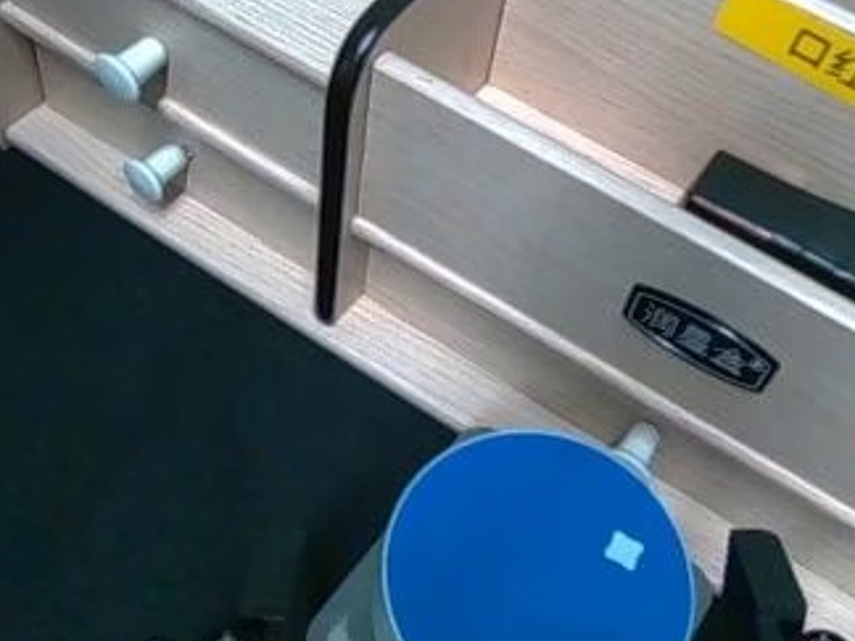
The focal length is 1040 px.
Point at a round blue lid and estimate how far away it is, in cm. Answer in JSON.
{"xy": [534, 586], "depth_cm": 17.3}
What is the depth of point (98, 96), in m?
0.267
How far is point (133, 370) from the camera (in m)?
0.247
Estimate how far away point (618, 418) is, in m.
0.232
